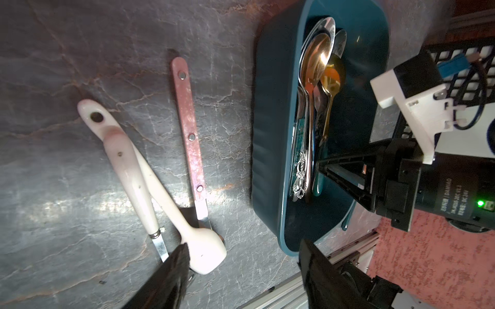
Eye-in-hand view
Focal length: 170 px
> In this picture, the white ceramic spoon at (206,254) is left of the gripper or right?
left
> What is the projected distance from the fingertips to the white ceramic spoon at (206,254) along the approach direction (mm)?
46
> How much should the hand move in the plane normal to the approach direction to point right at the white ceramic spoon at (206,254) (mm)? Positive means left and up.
(37, -68)
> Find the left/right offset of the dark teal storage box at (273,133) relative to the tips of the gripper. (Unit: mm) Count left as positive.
-25
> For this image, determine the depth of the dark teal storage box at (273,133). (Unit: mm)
152
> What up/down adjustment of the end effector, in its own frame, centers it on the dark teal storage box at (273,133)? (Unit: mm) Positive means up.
34
